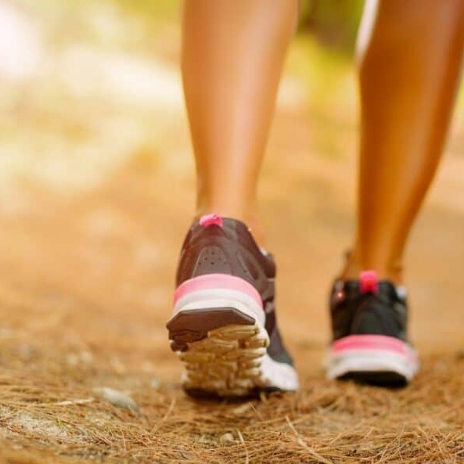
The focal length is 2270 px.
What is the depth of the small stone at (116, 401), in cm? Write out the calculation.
Edges: (94, 390), (138, 406)
Actual size ≈ 3.5 cm
Apparent size = √((138 - 94)² + (406 - 390)²) = 47 px
Distance from the camera = focal length × actual size / apparent size = 2270 × 3.5 / 47 = 169.0 cm
